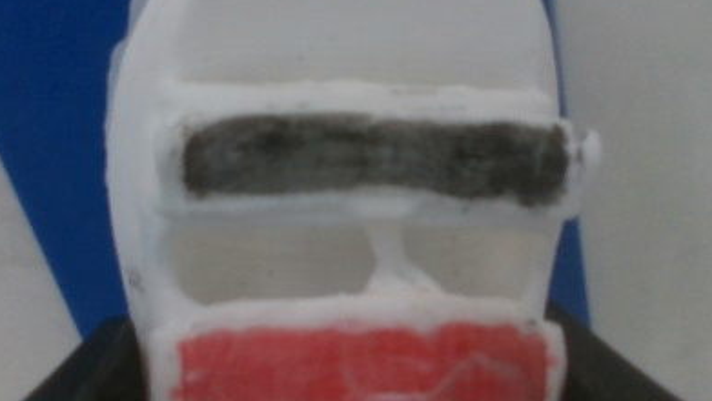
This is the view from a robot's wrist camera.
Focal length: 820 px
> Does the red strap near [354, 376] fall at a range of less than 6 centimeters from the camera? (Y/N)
N
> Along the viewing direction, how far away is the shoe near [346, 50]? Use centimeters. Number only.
9.5
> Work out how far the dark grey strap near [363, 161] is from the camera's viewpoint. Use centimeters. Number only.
8.9
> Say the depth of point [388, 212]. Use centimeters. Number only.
9.1
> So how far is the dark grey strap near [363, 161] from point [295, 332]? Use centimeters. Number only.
2.0
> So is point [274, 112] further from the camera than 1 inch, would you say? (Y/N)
Y
